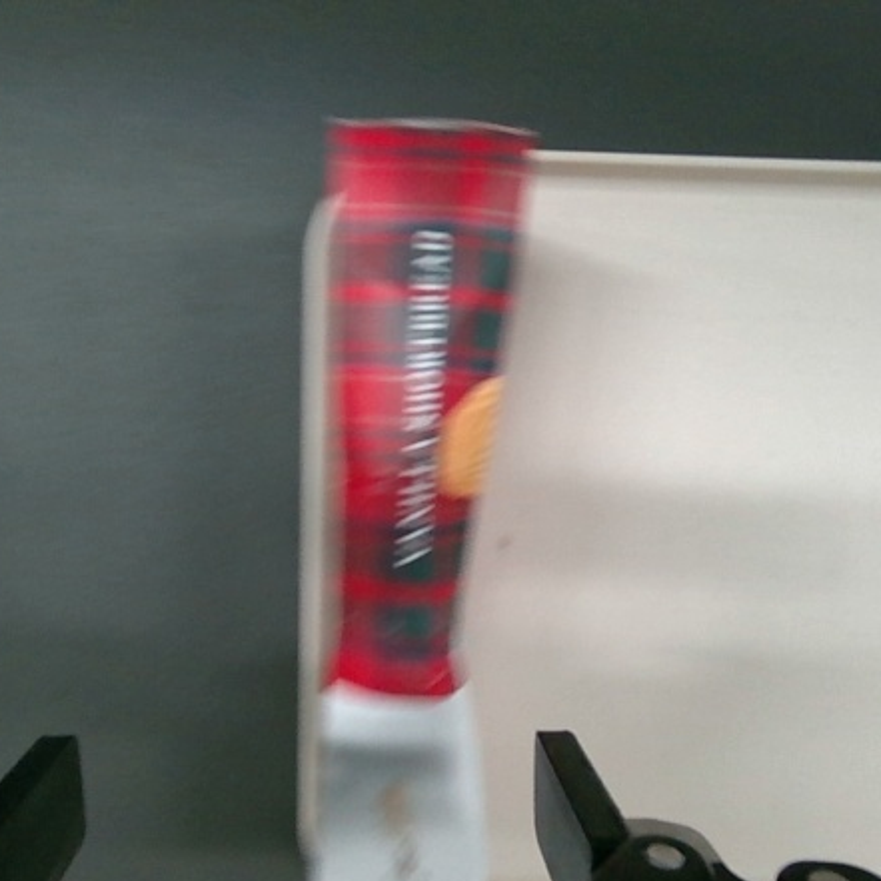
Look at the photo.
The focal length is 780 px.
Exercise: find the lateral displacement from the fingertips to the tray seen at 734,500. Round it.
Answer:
right by 15 centimetres
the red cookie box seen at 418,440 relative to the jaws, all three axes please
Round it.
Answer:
right by 2 centimetres, then up by 6 centimetres, then forward by 0 centimetres
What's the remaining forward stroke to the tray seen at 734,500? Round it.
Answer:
approximately 12 centimetres
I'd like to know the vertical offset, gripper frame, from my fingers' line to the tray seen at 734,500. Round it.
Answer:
up by 3 centimetres
